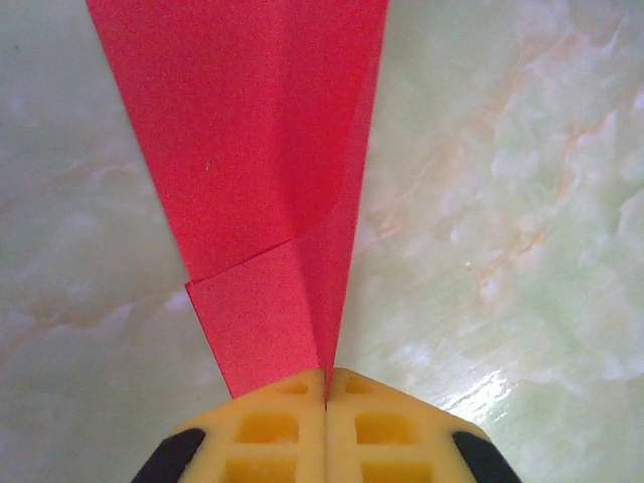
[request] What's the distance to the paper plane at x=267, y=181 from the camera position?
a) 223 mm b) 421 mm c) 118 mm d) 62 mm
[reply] c
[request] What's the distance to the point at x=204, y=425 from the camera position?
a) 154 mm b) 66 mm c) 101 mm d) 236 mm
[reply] b
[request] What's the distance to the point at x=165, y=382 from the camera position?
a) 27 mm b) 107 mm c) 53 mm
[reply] b
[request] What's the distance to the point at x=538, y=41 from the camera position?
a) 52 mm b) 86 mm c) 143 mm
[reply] c
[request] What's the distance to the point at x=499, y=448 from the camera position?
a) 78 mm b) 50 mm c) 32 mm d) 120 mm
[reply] d
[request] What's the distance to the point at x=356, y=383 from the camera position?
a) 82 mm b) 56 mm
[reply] a
